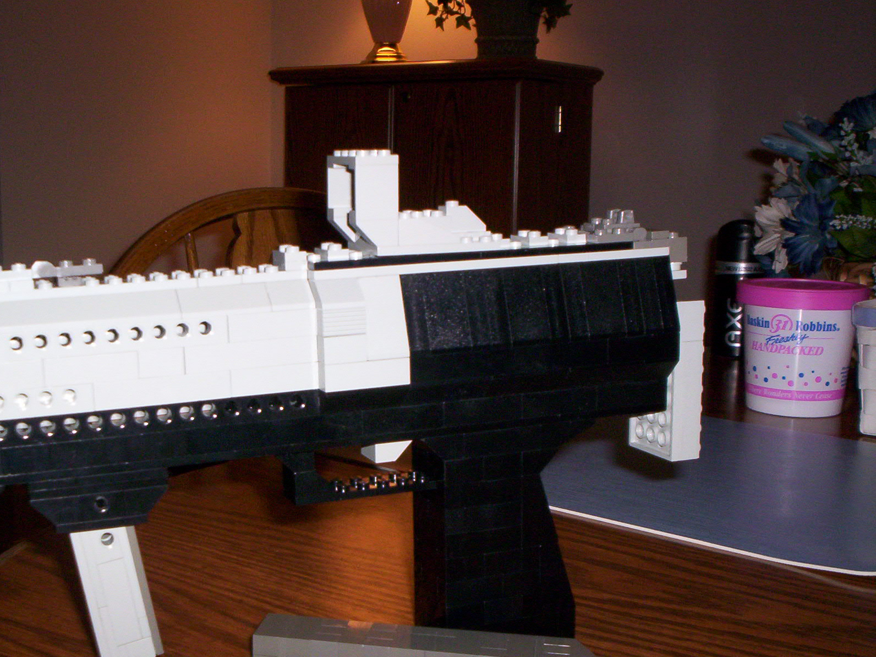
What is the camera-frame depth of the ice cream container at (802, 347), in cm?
96.0
